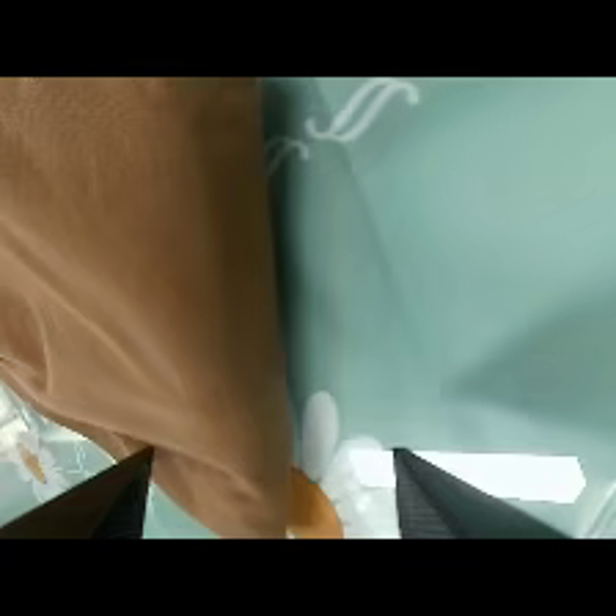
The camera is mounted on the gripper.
measured depth of the spot at <281, 158> - 16.9 centimeters
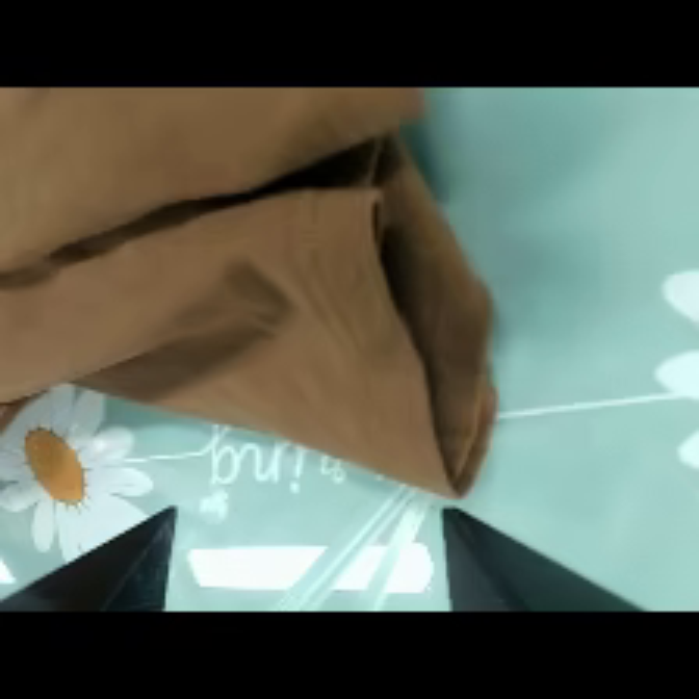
measured depth of the spot at <67, 507> - 35.2 centimeters
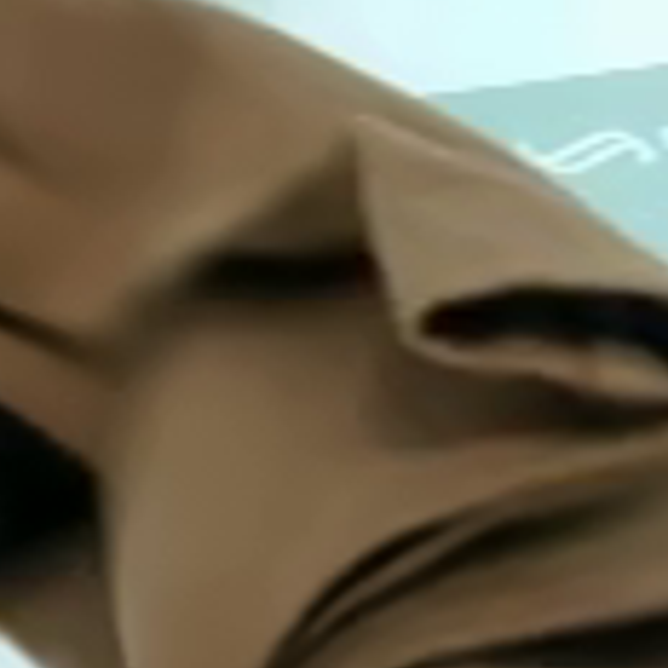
measured depth of the spot at <590, 164> - 35.5 centimeters
